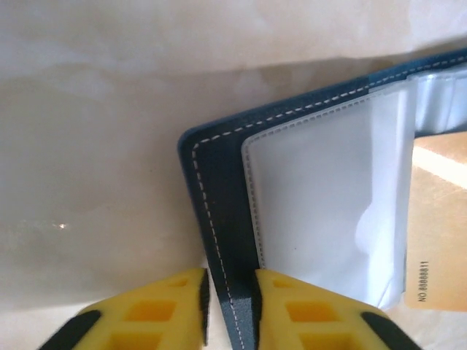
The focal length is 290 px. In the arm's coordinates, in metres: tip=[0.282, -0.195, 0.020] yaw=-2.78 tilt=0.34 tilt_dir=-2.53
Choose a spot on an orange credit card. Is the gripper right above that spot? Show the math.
Orange credit card: at (436, 235)
Spot straight below the gripper: (228, 275)
Offset right in the picture ≈ 0.084 m
Offset up in the picture ≈ 0.004 m
Picture right, in the arm's axes = (cos(yaw), sin(yaw)) = (cos(-2.78), sin(-2.78)) = (-0.935, -0.354)
Picture up, in the arm's axes = (-sin(yaw), cos(yaw)) = (0.354, -0.935)
Move = offset right × picture right + offset up × picture up = 0.084 × (-0.935, -0.354) + 0.004 × (0.354, -0.935) = (-0.077, -0.033) m
Goal = tip + move = (0.282, -0.195) + (-0.077, -0.033) = (0.205, -0.228) m
Length of the move = √((-0.077)² + (-0.033)²) = 0.084 m
Lined up (within 0.02 m)? 0.084 ≥ 0.02, so no
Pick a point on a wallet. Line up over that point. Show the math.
Wallet: at (299, 180)
Spot straight below the gripper: (228, 275)
Offset right in the picture ≈ 0.024 m
Offset up in the picture ≈ 0.032 m
Picture right, in the arm's axes = (cos(yaw), sin(yaw)) = (cos(-2.78), sin(-2.78)) = (-0.935, -0.354)
Picture up, in the arm's axes = (-sin(yaw), cos(yaw)) = (0.354, -0.935)
Move = offset right × picture right + offset up × picture up = 0.024 × (-0.935, -0.354) + 0.032 × (0.354, -0.935) = (-0.011, -0.038) m
Goal = tip + move = (0.282, -0.195) + (-0.011, -0.038) = (0.271, -0.233) m
Length of the move = √((-0.011)² + (-0.038)²) = 0.040 m
Already lined up (within 0.02 m)? 0.040 ≥ 0.02, so no
